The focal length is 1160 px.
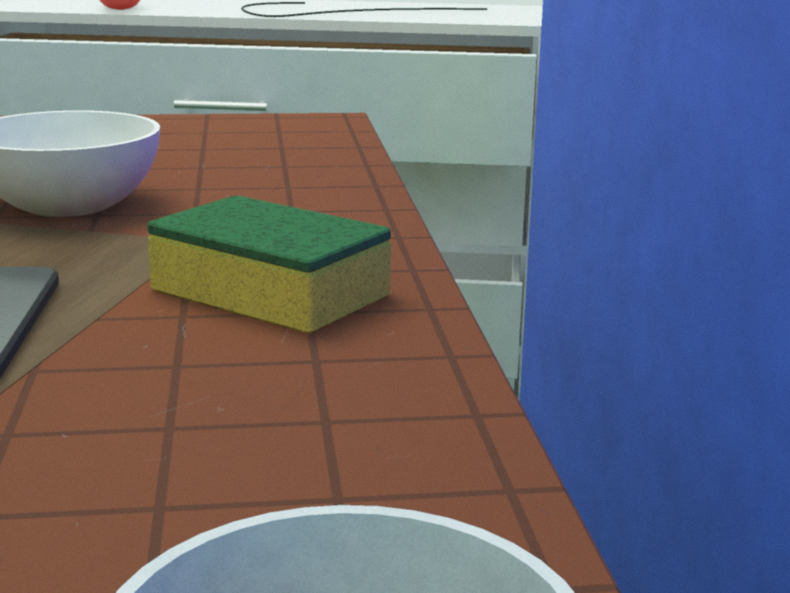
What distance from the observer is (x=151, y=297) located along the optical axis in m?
0.580

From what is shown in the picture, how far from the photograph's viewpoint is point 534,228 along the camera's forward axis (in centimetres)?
108.8

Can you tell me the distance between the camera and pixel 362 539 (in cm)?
23.1

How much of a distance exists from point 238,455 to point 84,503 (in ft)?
0.194

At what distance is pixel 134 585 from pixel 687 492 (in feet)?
1.868

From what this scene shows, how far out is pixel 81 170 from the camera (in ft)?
2.209

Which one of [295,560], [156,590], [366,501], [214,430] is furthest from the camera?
[214,430]

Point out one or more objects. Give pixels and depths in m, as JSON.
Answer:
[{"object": "sponge", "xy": [271, 261], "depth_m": 0.535}]

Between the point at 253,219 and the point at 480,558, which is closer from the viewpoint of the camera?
the point at 480,558

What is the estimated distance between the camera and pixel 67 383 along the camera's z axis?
482mm

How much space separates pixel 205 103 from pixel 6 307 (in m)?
0.991

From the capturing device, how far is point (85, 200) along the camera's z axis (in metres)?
0.692

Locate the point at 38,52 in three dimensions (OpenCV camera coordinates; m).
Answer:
(-0.468, -0.320, 1.527)

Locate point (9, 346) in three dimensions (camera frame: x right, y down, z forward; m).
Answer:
(-0.165, 0.021, 0.498)

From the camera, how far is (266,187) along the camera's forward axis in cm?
78.6

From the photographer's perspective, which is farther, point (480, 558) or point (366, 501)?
point (366, 501)

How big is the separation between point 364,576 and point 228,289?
33.6 centimetres

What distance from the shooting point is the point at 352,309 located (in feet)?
1.835
